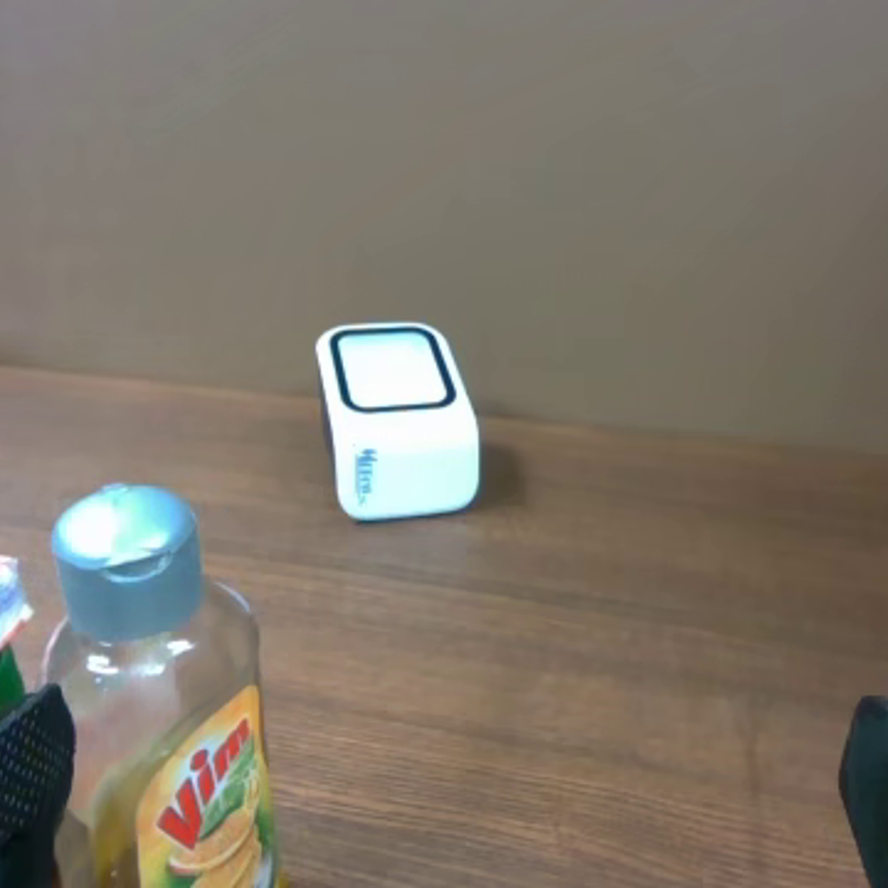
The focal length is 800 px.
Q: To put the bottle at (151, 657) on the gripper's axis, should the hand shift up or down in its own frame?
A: down
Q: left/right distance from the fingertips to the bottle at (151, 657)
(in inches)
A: left by 2.8
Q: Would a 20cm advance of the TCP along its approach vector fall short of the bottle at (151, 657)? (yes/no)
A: no
